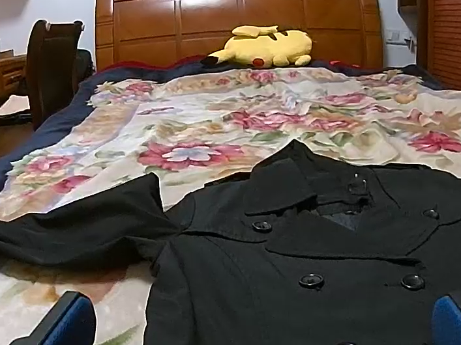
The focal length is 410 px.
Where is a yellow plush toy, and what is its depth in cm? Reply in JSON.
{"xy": [266, 47], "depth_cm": 161.7}
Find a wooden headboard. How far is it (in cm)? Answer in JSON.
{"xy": [240, 15], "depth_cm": 174.3}
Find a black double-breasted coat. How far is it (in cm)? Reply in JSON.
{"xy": [312, 334], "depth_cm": 29.3}
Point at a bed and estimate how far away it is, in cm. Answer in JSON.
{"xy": [168, 145], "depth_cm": 80.8}
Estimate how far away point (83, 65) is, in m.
1.615
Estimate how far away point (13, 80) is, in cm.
156.5
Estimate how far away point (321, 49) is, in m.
1.813
